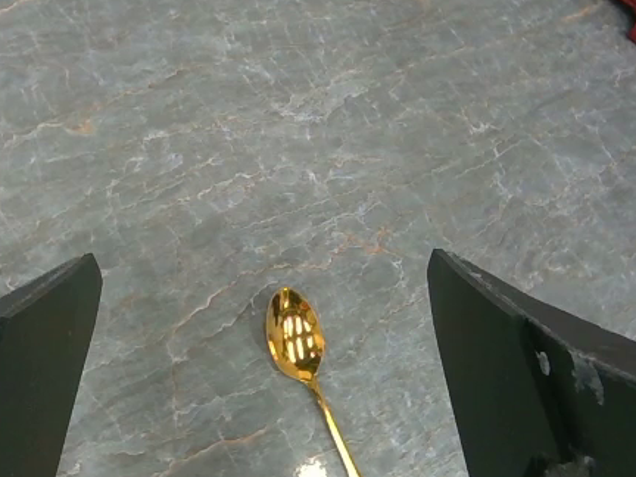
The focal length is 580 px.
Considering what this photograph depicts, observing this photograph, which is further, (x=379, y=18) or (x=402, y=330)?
(x=379, y=18)

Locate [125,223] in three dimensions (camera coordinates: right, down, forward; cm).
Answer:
(-14.5, -1.2, 42.6)

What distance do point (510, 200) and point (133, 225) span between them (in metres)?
0.341

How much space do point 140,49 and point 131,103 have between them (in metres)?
0.059

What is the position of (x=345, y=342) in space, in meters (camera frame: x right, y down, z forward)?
(0.020, 0.078, 0.447)

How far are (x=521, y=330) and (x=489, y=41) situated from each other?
0.595 metres

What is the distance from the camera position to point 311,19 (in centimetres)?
56.1

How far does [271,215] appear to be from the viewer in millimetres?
467

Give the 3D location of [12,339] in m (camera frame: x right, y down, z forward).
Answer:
(-0.053, 0.018, 0.097)

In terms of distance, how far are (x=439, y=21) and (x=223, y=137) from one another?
29.1 cm

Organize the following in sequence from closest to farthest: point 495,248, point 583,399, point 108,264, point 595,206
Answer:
1. point 583,399
2. point 108,264
3. point 495,248
4. point 595,206

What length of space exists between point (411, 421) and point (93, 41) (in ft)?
1.322

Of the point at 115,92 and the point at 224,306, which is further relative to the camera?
the point at 115,92

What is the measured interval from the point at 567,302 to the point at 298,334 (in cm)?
26.1

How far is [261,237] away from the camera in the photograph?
457 mm

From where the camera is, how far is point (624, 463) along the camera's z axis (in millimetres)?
73

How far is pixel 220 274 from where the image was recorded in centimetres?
43.5

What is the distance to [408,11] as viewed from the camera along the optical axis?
1.994ft

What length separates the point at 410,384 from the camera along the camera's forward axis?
45.1cm

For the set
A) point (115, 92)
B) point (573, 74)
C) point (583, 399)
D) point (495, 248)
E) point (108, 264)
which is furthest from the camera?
point (573, 74)

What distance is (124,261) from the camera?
41.5 centimetres

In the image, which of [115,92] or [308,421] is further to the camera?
[115,92]

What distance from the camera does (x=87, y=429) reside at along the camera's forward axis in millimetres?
369
